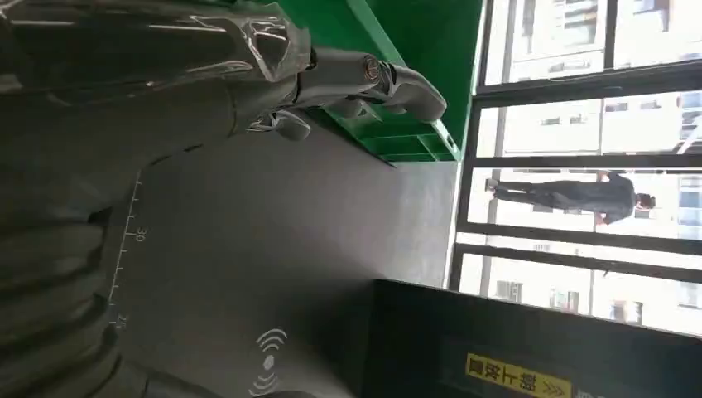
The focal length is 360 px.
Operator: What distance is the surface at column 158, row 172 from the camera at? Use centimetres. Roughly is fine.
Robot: Close to 21 cm.
